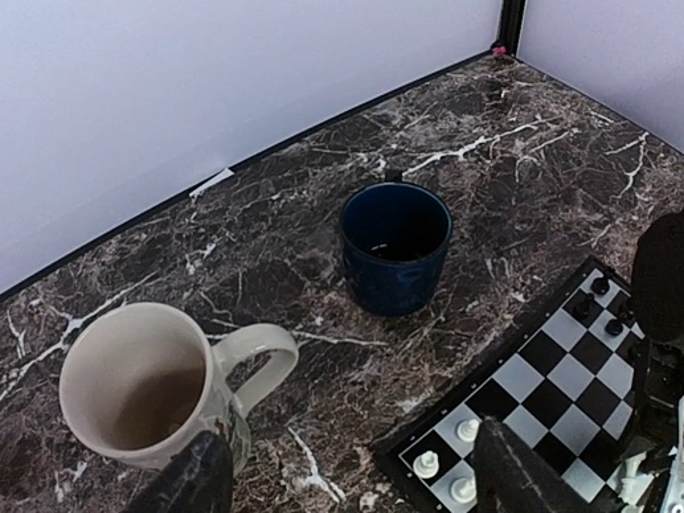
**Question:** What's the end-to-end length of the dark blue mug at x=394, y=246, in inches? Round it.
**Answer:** 4 inches

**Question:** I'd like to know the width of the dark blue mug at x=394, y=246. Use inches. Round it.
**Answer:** 3 inches

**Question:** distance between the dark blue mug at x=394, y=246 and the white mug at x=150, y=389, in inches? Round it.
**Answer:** 10 inches

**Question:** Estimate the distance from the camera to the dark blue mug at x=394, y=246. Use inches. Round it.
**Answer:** 16 inches

